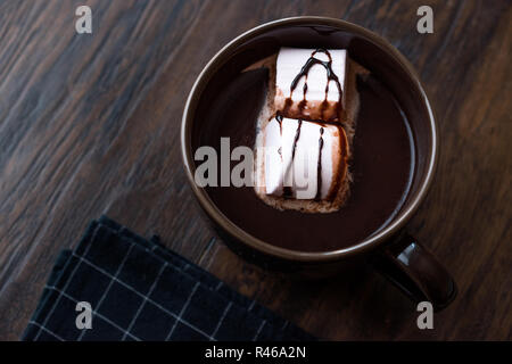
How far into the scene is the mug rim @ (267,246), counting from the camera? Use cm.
Looks like 30.1 cm.
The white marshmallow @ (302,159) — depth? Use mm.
316 mm.
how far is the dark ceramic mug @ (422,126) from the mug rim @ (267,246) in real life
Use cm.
Looks like 7.6 cm.
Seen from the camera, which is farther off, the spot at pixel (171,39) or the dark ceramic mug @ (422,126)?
That's the spot at pixel (171,39).
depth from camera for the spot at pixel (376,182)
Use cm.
I'd estimate 32.9 cm.
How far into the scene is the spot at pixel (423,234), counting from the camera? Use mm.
About 369 mm from the camera.
